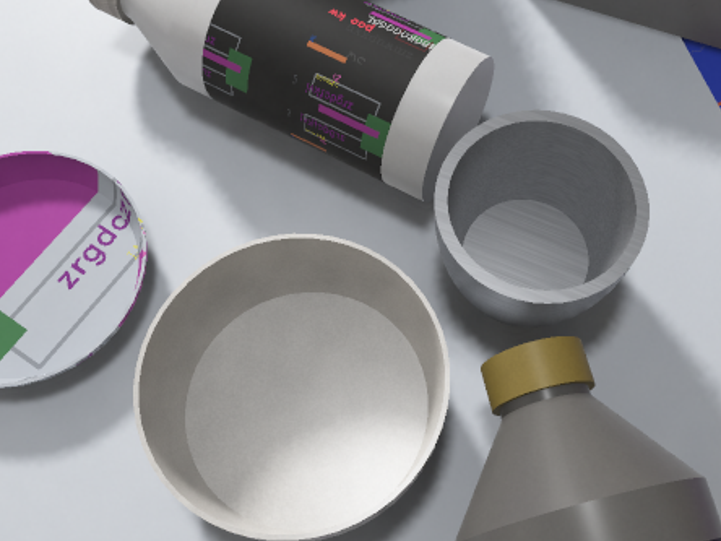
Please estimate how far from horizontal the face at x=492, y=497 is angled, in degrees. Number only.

62

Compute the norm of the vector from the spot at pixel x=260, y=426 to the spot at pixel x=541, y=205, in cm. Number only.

12

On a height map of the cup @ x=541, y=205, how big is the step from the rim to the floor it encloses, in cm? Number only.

4

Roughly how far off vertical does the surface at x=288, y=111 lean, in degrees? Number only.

18

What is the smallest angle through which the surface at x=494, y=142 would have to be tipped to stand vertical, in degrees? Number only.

3

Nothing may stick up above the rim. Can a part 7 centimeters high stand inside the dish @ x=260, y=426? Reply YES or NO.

NO.

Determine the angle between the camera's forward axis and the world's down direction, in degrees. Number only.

23

